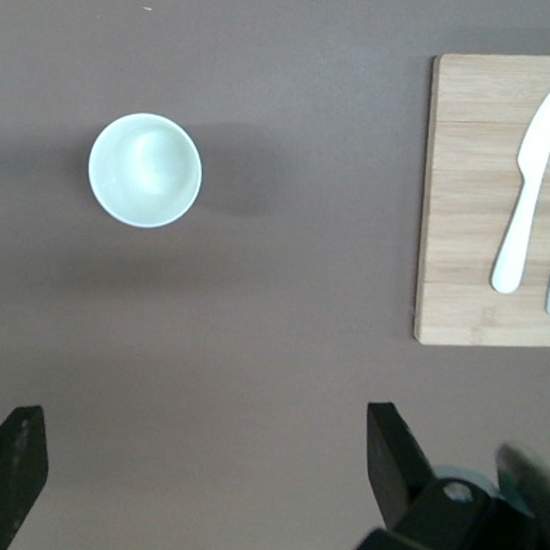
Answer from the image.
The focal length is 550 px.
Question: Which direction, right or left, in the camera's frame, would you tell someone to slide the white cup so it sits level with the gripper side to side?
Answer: right

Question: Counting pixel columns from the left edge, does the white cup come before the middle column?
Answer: yes

